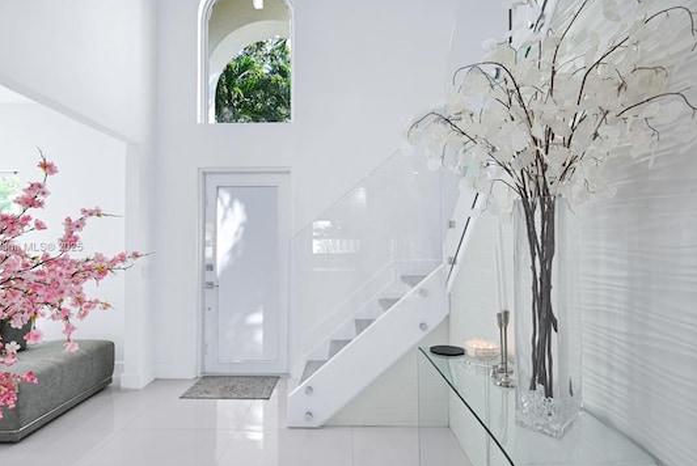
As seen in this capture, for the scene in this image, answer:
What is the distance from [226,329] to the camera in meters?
4.95

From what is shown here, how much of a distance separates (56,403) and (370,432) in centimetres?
239

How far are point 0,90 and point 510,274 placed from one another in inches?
201

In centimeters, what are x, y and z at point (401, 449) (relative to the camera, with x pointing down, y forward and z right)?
(140, 299, 34)

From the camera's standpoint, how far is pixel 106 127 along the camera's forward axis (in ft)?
13.0

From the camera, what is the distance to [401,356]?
3.33 m

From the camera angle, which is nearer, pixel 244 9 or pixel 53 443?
pixel 53 443

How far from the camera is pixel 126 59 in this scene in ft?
14.0

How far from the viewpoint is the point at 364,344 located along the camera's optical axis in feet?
10.8

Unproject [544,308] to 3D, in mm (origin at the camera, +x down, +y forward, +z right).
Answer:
(201, 1252, 519)

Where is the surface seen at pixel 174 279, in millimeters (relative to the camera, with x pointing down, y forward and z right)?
(491, 4845, -1829)

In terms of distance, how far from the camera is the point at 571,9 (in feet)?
5.19

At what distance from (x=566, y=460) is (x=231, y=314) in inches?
168

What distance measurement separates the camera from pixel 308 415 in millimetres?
3331

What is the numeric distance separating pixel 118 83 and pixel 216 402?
2.95m

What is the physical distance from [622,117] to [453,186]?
2.30m

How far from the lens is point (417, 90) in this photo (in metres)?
5.00

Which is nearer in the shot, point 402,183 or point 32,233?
point 402,183

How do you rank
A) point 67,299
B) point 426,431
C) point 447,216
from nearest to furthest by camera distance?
1. point 67,299
2. point 426,431
3. point 447,216

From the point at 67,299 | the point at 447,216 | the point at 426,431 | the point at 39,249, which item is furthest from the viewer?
the point at 39,249

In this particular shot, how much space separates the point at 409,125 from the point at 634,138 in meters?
0.52

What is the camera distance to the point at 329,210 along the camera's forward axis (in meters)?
3.62

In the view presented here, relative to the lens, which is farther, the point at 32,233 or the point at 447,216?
the point at 32,233
